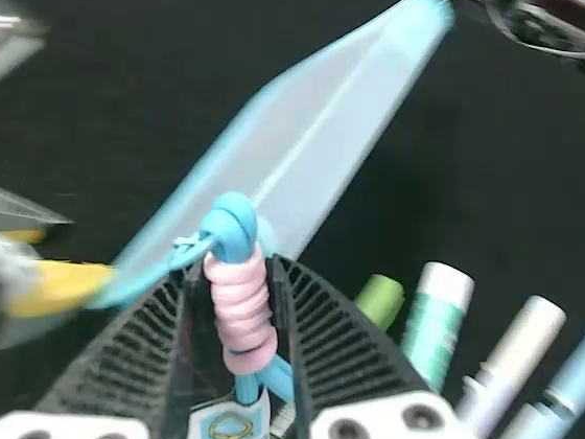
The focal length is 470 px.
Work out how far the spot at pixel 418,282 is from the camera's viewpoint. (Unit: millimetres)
~303 mm

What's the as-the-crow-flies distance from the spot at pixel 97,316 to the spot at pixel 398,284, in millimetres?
~176 mm

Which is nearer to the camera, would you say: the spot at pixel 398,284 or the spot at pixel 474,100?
The spot at pixel 398,284

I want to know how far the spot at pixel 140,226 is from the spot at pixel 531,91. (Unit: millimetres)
~328 mm

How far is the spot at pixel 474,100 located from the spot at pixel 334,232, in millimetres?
~172 mm

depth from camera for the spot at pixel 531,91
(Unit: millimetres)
~397 mm

